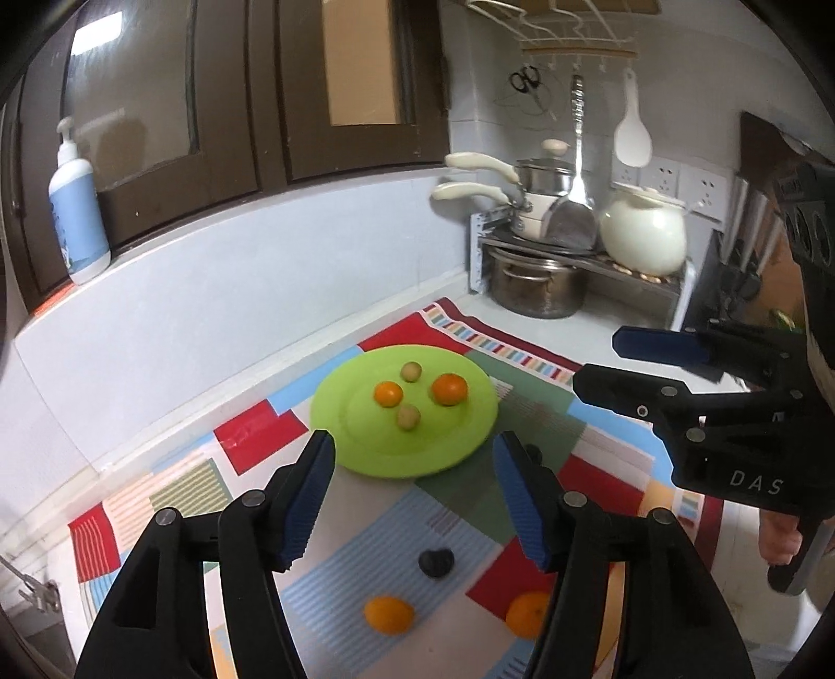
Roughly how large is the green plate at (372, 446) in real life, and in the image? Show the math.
Actual size: about 21.5 cm
Edges: (311, 411), (497, 411)
Size in pixels = 497 - 311 = 186 px
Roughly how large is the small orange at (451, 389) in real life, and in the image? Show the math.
Actual size: about 4.2 cm
Edges: (431, 389), (467, 389)
Size in pixels = 467 - 431 = 36 px
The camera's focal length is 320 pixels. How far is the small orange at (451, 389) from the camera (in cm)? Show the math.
Depth = focal length * actual size / size in pixels = 320 * 4.2 / 36 = 37.3 cm
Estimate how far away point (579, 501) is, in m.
0.071
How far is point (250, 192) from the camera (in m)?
0.343
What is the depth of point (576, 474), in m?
0.283
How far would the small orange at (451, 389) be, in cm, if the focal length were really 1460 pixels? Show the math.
Depth = focal length * actual size / size in pixels = 1460 * 4.2 / 36 = 170.3 cm
